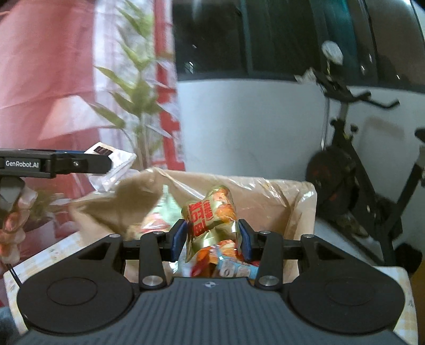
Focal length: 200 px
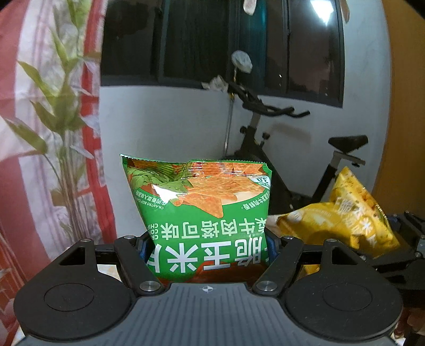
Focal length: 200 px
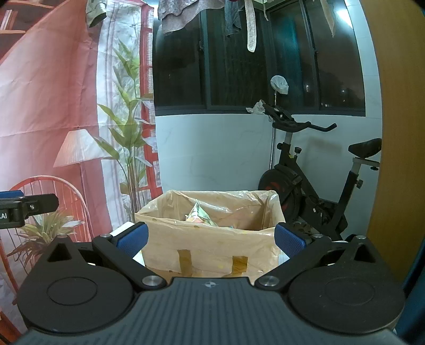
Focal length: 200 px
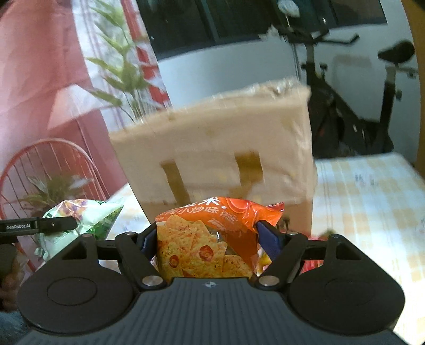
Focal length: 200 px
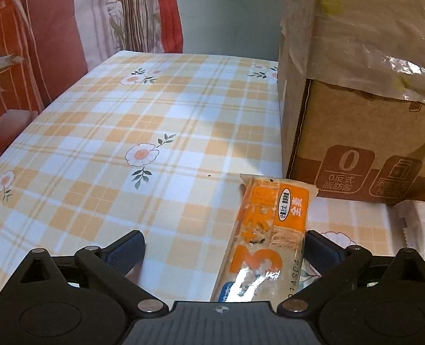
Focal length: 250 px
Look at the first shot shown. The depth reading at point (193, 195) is 33.4 centimeters.
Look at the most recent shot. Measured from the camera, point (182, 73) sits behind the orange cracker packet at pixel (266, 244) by 21.4 centimeters.
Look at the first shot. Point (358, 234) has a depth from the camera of 102.8 centimeters.
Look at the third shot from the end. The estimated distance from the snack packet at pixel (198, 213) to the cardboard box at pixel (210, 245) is 10.9 centimeters.
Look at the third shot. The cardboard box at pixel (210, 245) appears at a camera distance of 34.7 centimeters.
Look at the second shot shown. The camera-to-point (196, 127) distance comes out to 139.9 centimeters.
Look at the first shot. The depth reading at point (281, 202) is 26.9 centimeters.
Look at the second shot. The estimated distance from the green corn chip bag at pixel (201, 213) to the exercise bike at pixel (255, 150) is 121.1 centimeters.
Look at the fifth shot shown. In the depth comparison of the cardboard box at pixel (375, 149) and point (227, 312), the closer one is point (227, 312).
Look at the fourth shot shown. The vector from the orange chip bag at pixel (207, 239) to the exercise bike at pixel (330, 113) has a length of 129.7 centimeters.
